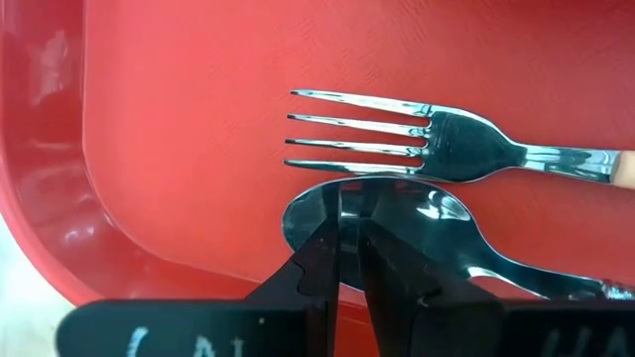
* **measured fingertip distance to the spoon (mm):** 22
* **the fork distance from lens (mm):** 102
* **pre-approach TCP alignment for the fork (mm):** right by 37; up by 30
